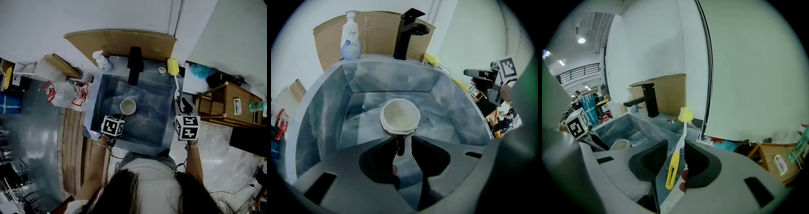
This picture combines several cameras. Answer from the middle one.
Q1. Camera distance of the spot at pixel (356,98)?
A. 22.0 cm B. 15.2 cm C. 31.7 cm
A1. A

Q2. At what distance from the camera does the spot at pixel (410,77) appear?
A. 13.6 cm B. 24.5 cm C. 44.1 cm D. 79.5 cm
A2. B

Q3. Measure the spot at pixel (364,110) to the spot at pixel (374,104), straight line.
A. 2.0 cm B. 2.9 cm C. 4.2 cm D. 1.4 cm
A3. C

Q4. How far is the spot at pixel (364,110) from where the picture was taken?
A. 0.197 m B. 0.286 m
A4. A

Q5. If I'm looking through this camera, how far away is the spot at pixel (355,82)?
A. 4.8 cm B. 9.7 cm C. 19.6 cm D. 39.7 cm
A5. C

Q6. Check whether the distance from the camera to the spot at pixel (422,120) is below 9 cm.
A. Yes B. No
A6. B

